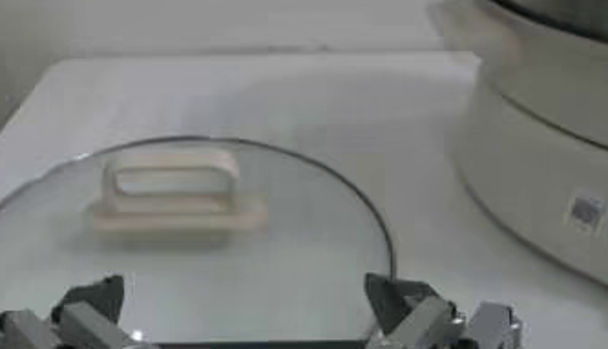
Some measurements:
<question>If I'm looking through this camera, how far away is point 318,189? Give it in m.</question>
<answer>0.459 metres.</answer>
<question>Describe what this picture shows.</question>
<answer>A round, see-through lid with a cream handle lies on a white surface beside a cream-coloured rounded appliance or pot, with two dark gripper jaws at the bottom edge.</answer>
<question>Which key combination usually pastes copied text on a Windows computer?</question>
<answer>Ctrl + V</answer>
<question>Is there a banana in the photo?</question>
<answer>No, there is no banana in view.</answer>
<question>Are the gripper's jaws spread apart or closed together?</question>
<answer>Spread apart</answer>
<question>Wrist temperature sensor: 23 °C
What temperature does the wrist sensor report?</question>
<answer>The wrist sensor reports 23 °C.</answer>
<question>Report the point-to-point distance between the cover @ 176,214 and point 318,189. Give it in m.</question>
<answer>0.121 metres.</answer>
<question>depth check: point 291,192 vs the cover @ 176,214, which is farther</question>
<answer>Point 291,192.</answer>
